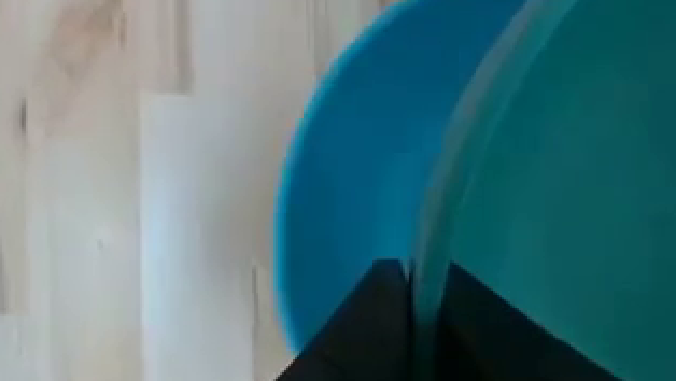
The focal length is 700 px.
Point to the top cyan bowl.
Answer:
[371,184]

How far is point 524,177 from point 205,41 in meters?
0.191

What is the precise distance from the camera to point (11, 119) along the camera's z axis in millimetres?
271

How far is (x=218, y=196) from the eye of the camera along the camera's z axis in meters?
0.278

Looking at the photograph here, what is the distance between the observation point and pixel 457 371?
80 mm

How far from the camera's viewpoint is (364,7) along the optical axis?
0.282 meters

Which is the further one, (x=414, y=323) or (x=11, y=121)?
(x=11, y=121)

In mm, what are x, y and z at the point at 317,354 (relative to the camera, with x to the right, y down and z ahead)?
(-2, 17, 72)

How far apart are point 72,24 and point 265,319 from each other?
13.9 centimetres

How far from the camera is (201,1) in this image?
0.908 ft

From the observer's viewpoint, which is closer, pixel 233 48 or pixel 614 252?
pixel 614 252

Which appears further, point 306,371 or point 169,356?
point 169,356

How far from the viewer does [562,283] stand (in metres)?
0.123

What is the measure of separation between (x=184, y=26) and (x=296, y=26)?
0.045 meters

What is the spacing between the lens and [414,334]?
0.283ft

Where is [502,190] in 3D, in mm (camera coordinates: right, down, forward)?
(27, 0, 114)

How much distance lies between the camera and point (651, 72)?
11.5 cm

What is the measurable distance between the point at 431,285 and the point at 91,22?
227 mm
